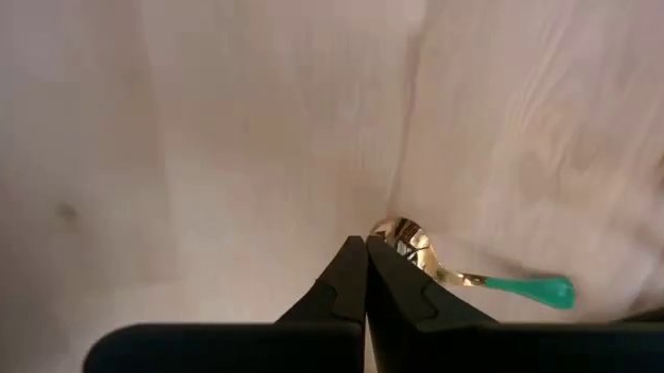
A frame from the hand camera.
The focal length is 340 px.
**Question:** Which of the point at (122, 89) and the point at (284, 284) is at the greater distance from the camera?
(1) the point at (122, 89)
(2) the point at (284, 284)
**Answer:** 2

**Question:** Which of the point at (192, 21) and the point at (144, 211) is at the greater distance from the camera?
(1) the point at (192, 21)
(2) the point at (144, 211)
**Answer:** 2

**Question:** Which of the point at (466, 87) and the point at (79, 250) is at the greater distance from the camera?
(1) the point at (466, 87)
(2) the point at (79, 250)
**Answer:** 1

